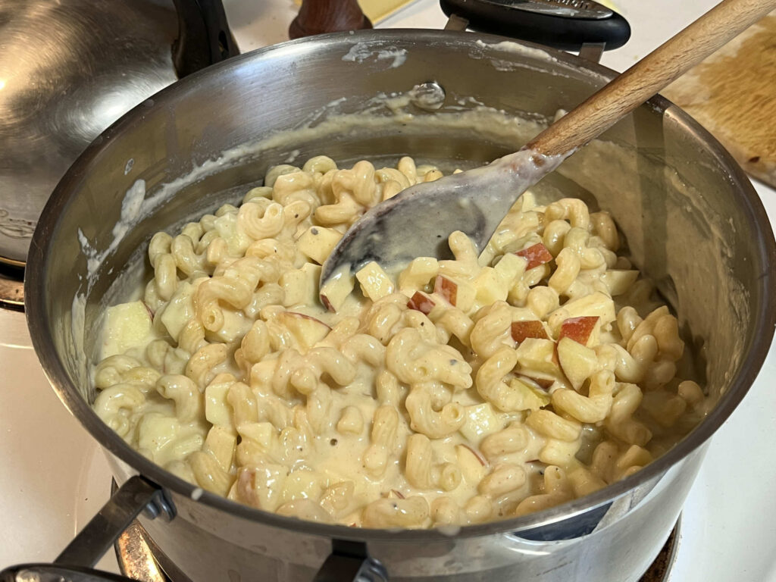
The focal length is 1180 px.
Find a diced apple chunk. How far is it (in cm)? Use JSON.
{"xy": [126, 328], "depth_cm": 40.6}
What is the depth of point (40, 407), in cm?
40.9
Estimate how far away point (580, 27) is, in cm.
40.3
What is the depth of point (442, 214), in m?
0.409
